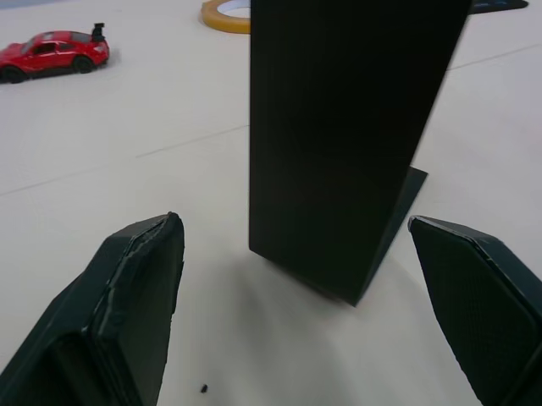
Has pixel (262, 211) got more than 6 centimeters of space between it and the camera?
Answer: Yes.
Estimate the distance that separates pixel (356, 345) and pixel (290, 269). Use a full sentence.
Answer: Going straight from pixel (356, 345) to pixel (290, 269) covers 3.9 centimeters.
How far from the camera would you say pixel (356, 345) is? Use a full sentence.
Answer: From the lens, pixel (356, 345) is about 12.8 centimeters away.
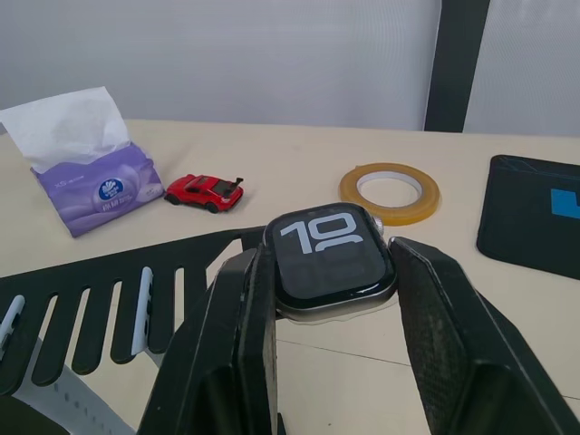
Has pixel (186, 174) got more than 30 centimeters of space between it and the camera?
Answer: Yes.
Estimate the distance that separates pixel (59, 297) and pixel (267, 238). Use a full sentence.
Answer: Going straight from pixel (59, 297) to pixel (267, 238) covers 7.3 centimeters.
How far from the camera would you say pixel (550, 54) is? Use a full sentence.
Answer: From the lens, pixel (550, 54) is about 55.5 centimeters away.
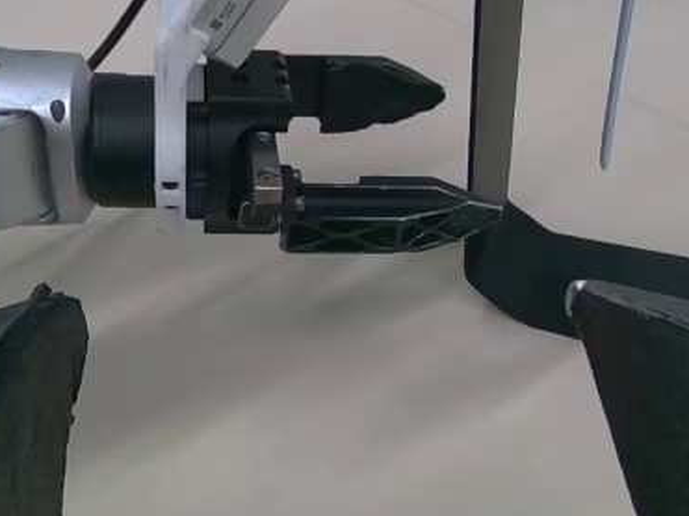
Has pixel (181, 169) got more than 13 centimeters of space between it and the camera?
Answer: Yes.
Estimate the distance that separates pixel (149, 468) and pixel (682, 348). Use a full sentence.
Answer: Going straight from pixel (149, 468) to pixel (682, 348) covers 22.1 centimeters.
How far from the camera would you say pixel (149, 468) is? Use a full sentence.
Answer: From the lens, pixel (149, 468) is about 26.2 centimeters away.
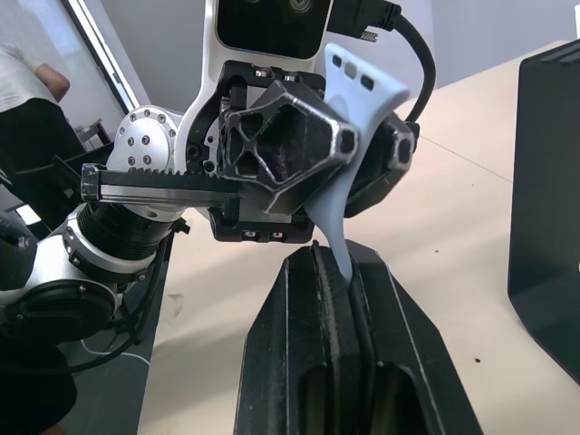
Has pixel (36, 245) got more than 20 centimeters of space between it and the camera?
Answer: Yes.
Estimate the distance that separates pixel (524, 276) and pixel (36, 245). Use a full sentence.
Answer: Going straight from pixel (524, 276) to pixel (36, 245) covers 32.5 centimeters.
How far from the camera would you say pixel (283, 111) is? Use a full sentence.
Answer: From the lens, pixel (283, 111) is about 7.8 centimeters away.
